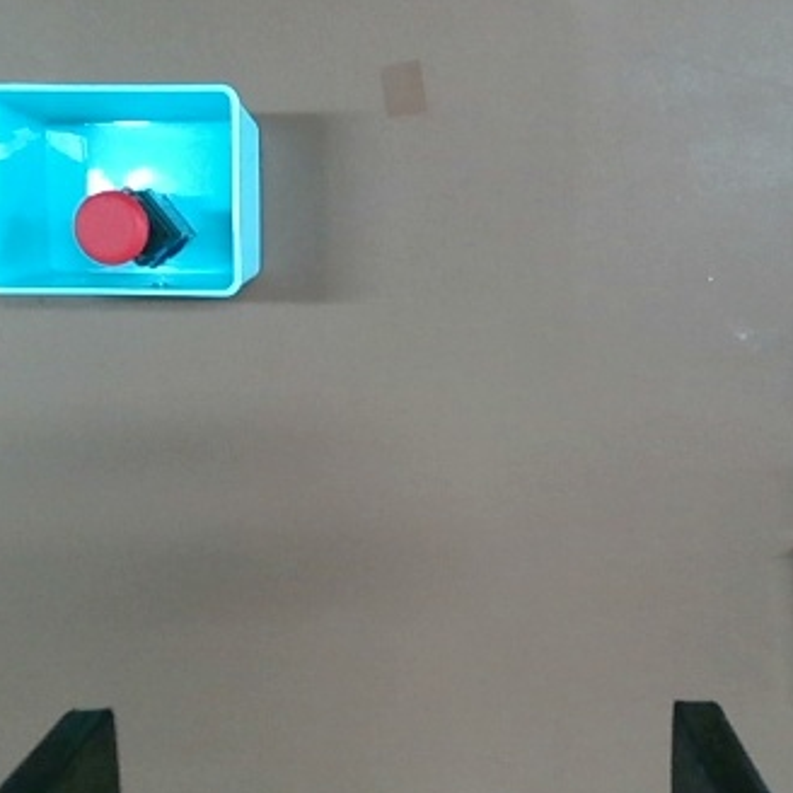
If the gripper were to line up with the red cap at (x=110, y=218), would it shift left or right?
The answer is left.

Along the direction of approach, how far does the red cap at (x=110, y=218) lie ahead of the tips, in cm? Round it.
I'd say 32 cm.

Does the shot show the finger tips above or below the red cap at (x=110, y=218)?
The finger tips appear below the red cap at (x=110, y=218) in the shot.

